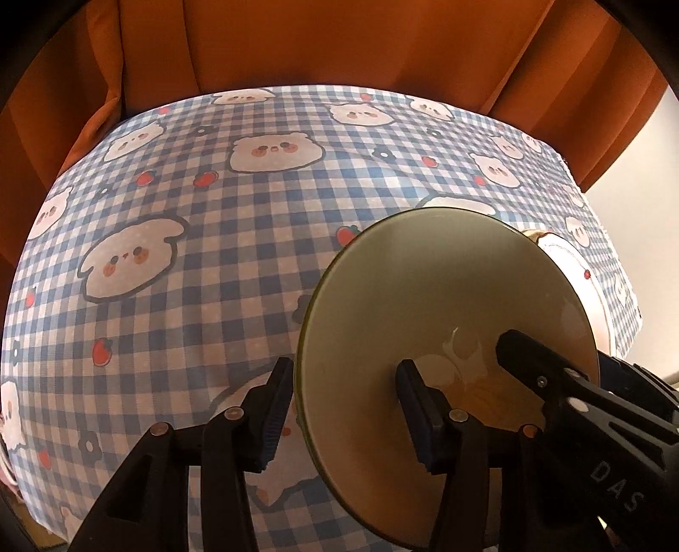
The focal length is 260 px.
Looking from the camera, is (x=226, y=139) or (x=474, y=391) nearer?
(x=474, y=391)

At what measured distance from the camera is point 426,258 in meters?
0.106

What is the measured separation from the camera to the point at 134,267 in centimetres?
16.2

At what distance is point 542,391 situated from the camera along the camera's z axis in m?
0.074

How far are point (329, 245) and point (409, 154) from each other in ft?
0.612

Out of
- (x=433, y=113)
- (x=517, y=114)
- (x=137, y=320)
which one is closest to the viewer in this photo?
(x=137, y=320)

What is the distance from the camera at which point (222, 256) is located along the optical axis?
18.1 centimetres

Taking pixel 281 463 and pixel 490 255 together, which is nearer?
pixel 490 255

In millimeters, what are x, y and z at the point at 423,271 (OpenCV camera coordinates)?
(35, -11, 108)

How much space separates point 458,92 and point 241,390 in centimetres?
61.2

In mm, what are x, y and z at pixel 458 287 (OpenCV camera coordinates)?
(55, -4, 115)

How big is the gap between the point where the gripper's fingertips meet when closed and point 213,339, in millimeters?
88

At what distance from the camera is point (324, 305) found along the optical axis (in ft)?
0.267

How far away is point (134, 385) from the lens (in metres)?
0.128

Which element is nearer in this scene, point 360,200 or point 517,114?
point 360,200

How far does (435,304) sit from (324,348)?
0.195ft

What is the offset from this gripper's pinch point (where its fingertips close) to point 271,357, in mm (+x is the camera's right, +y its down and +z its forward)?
(-45, 4, 28)

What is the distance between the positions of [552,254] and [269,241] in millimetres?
269

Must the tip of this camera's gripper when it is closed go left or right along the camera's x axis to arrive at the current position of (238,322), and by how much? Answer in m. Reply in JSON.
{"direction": "left", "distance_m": 0.068}

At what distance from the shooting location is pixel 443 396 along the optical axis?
3.44 inches

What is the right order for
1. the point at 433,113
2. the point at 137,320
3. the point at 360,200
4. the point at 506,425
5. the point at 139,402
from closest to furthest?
1. the point at 506,425
2. the point at 139,402
3. the point at 137,320
4. the point at 360,200
5. the point at 433,113

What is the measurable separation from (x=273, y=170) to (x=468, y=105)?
48.4 centimetres

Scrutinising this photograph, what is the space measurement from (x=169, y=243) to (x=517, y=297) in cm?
24.2

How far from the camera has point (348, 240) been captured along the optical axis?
207 millimetres

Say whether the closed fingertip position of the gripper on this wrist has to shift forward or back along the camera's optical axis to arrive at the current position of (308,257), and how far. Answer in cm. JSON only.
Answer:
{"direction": "forward", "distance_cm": 6.3}

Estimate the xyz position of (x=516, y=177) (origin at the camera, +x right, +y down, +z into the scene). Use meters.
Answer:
(0.301, -0.206, 0.343)

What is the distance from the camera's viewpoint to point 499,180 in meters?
0.316
